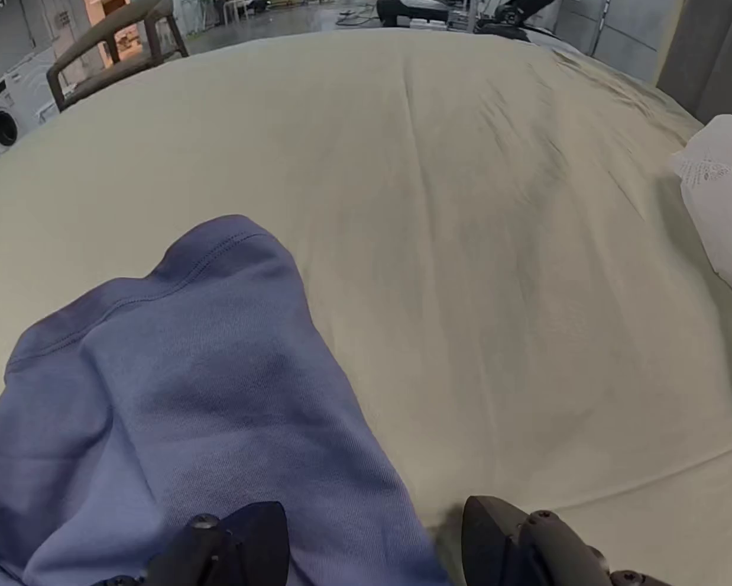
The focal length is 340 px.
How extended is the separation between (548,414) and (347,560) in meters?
0.088

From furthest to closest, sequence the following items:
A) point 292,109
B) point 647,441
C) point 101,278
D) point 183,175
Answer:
point 292,109 → point 183,175 → point 101,278 → point 647,441

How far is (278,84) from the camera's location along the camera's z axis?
31.5 centimetres

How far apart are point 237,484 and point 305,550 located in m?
0.033

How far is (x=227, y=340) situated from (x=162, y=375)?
0.101 ft

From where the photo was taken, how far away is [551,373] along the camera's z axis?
11.7 centimetres

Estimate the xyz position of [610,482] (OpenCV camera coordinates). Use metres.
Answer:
(0.092, 0.066, 0.089)

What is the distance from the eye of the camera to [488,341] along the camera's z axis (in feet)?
0.414

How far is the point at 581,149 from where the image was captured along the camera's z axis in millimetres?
228

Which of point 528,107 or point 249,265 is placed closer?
point 249,265

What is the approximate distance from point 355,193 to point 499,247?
81mm

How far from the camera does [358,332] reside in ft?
0.426

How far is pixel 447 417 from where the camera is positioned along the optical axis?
0.109m

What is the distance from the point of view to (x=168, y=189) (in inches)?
7.98

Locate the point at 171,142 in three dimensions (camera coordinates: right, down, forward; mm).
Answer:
(-169, -140, 252)

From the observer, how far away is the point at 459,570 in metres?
0.083

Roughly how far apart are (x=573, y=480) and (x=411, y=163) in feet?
0.619

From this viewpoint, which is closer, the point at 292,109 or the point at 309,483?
the point at 309,483

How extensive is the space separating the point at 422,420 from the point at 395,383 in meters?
0.017

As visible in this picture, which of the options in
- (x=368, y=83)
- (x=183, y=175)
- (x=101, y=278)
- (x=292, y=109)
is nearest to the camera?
(x=101, y=278)

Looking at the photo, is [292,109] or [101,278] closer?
[101,278]

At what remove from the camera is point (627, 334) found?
0.416 ft

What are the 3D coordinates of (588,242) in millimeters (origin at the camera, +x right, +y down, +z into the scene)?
(123, -33, 161)
